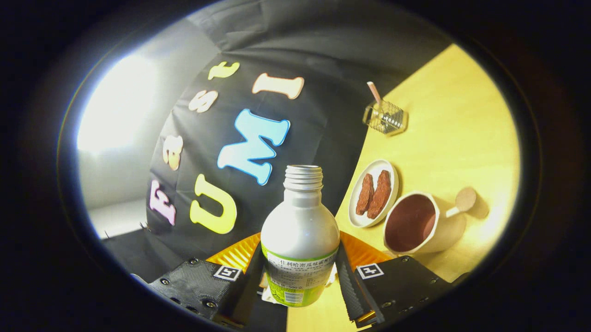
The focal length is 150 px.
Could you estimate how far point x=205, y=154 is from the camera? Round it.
70 cm
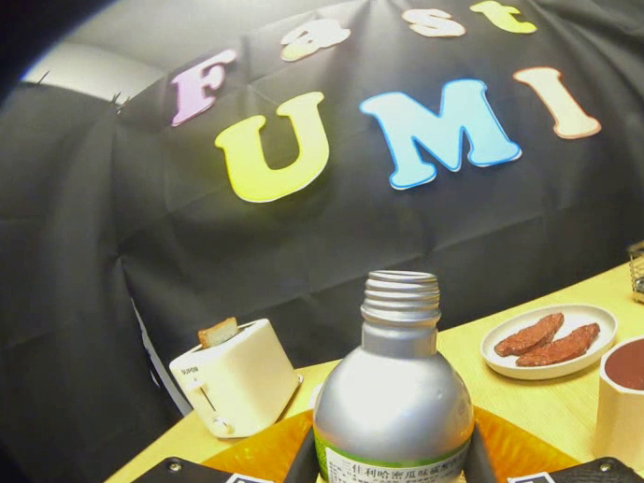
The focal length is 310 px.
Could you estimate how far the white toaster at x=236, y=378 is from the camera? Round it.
37 cm
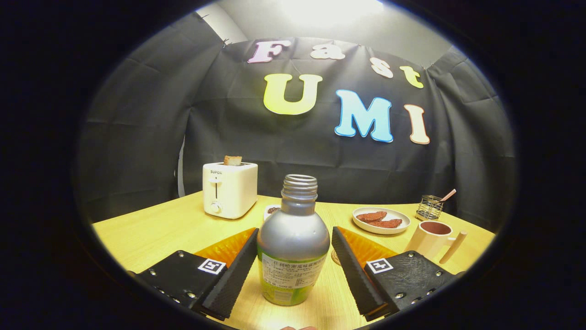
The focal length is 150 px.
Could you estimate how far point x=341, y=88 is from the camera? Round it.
69 cm
